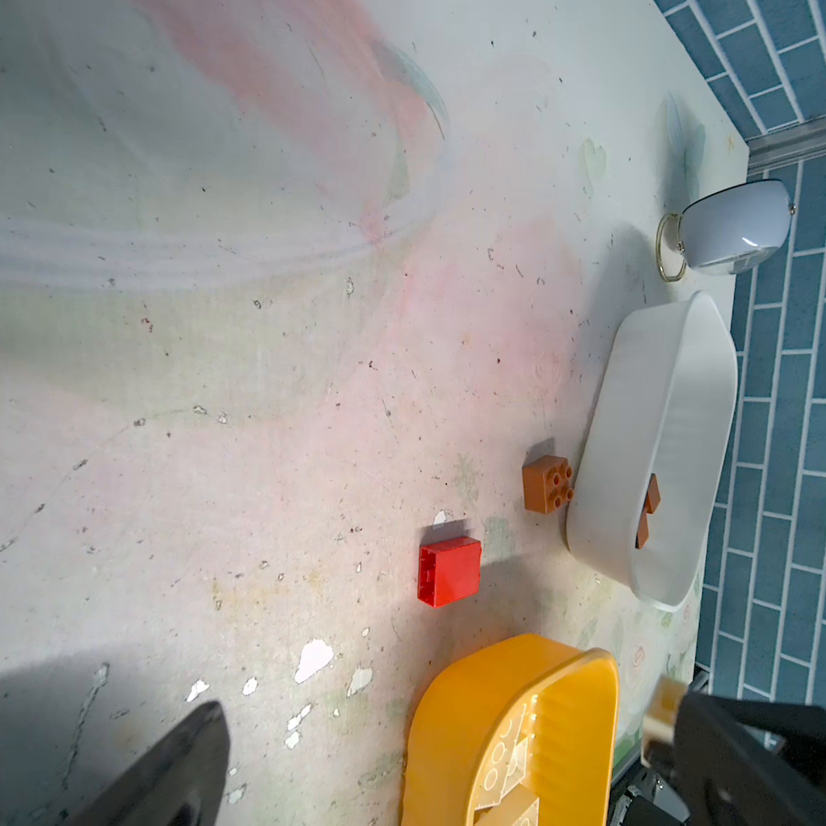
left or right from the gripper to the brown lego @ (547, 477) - Right
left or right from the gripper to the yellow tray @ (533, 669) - Right
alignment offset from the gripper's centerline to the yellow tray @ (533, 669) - 2 inches right / 6 inches down
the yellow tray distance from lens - 11 inches
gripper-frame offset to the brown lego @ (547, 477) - 3 inches right / 3 inches down / 9 inches forward
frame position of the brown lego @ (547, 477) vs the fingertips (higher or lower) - Higher
